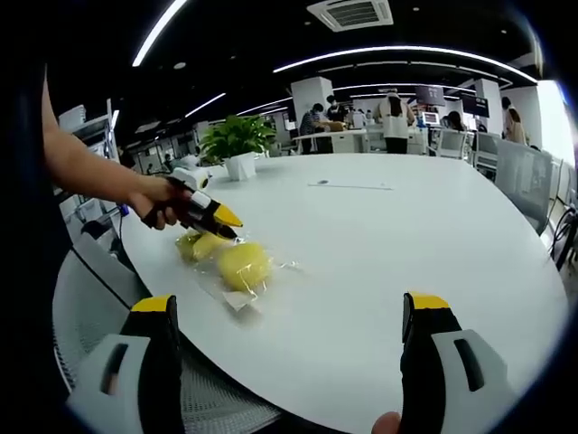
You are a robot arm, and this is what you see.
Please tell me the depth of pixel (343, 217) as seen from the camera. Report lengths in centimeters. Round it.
about 43 cm
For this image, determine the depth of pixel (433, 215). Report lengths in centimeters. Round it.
about 35 cm
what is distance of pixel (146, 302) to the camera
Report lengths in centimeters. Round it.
about 8 cm
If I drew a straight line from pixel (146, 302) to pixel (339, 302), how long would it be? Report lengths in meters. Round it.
about 0.21 m
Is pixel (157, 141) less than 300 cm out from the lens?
no
